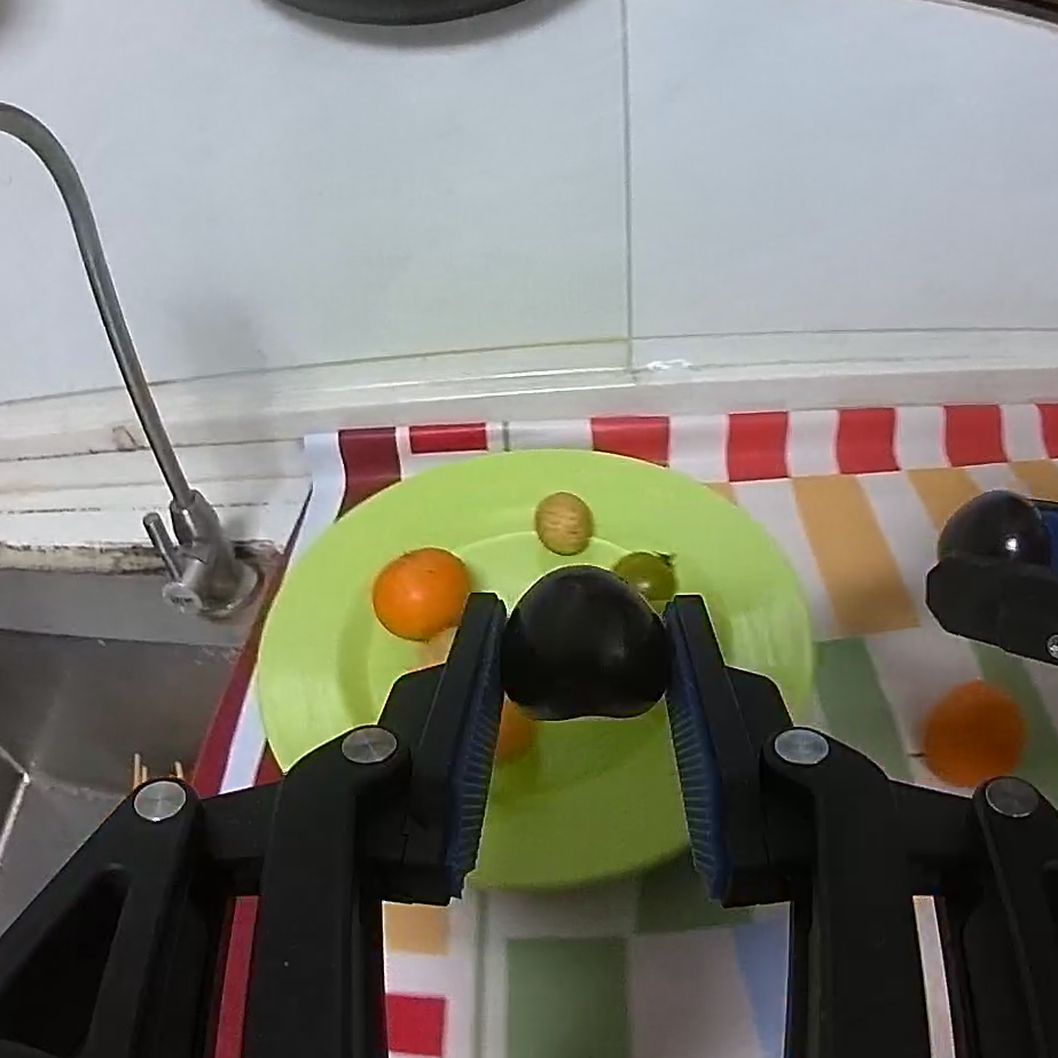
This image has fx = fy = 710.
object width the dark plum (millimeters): 27
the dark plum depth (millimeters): 106
